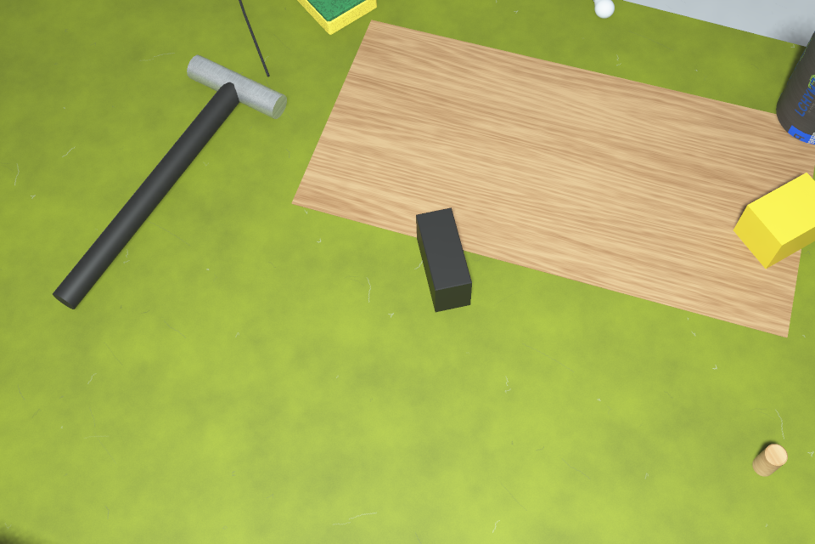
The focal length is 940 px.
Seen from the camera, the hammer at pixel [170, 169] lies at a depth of 944 mm.
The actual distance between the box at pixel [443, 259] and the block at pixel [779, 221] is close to 312 mm.
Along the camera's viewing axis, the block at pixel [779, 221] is 869 mm out.
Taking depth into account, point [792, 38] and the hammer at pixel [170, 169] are 1364 mm apart.
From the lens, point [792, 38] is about 1824 mm away.
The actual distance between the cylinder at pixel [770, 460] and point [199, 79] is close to 673 mm.
